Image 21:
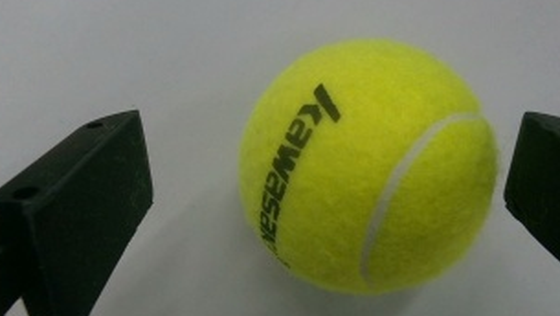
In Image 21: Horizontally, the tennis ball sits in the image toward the right.
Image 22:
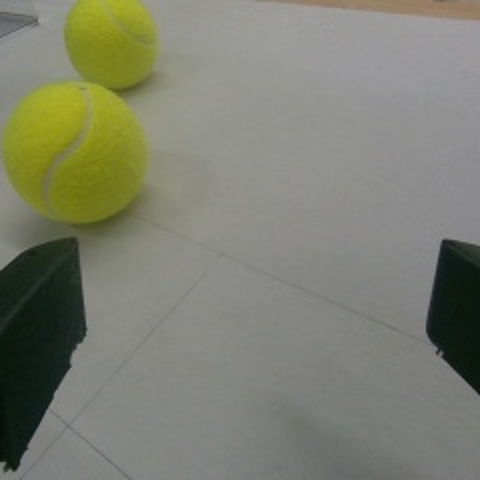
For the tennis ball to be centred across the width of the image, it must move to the right.
